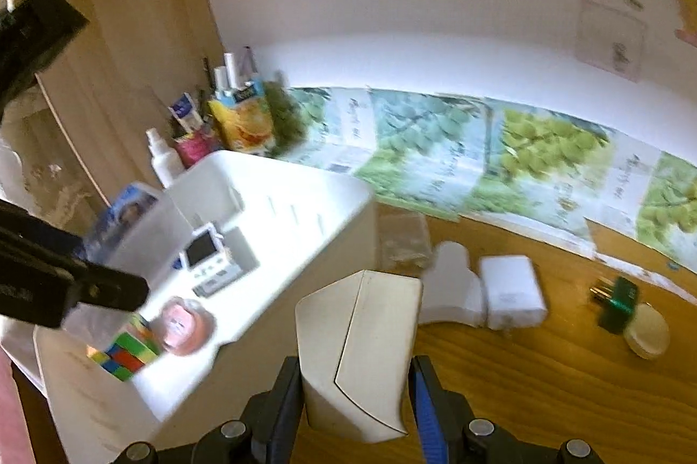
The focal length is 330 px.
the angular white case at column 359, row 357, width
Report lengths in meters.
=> about 0.037 m
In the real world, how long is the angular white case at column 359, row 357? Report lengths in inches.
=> about 2.3 in
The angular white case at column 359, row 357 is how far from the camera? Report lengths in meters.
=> about 0.106 m
